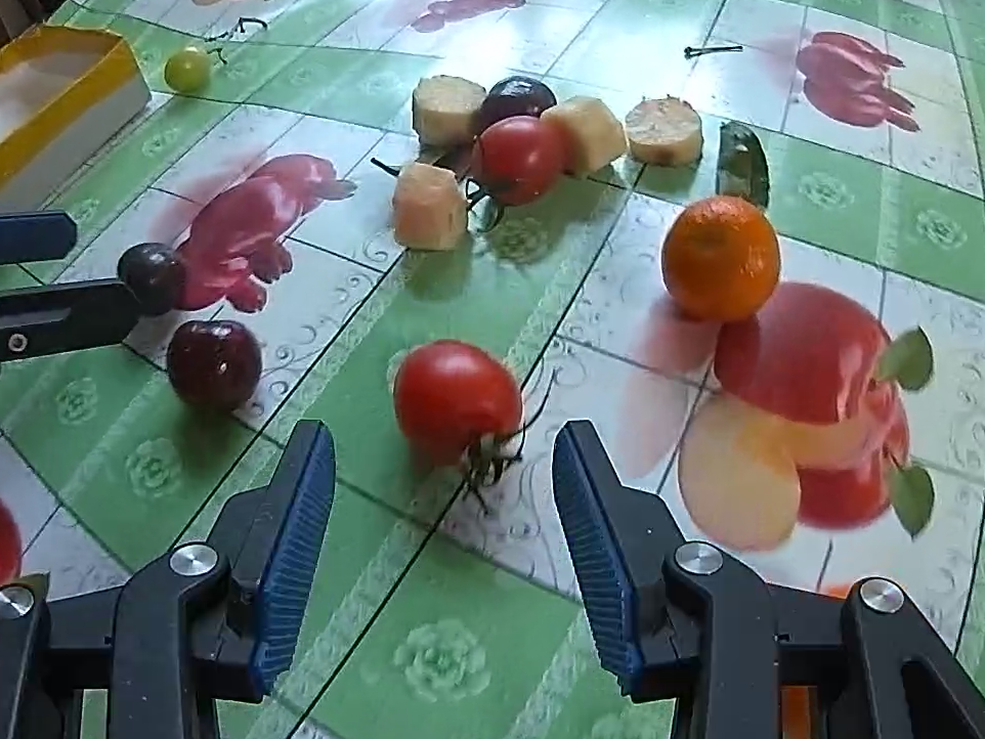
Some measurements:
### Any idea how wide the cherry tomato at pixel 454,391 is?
About 30 mm

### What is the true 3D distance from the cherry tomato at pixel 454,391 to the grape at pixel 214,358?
About 74 mm

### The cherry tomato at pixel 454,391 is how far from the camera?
About 148 mm

